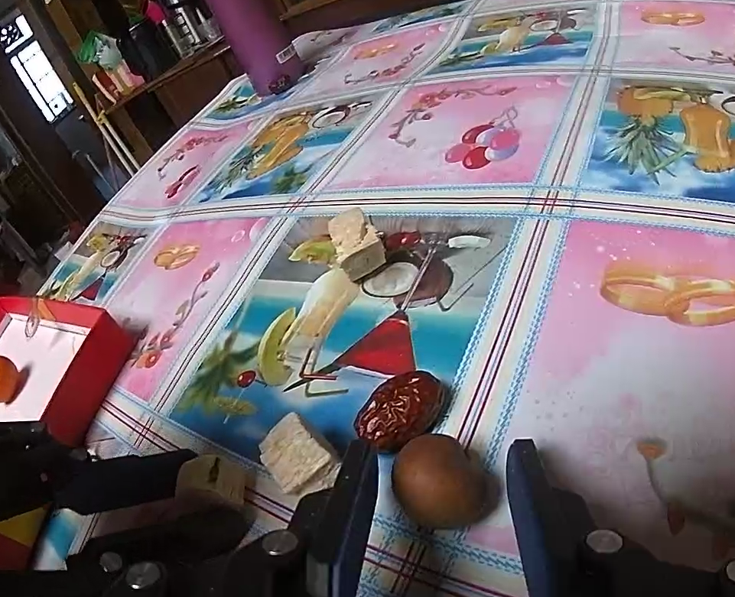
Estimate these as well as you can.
the round fruit located at (437, 481) camera depth (m): 0.11
pixel (110, 61) distance from lens (m): 1.55
distance from camera to pixel (576, 356) (m): 0.13
deeper object, pixel (68, 407) vs pixel (134, 142): pixel (134, 142)
3D distance between pixel (576, 356) and the round fruit located at (437, 481) (m): 0.06
pixel (588, 38) camera depth (m): 0.29
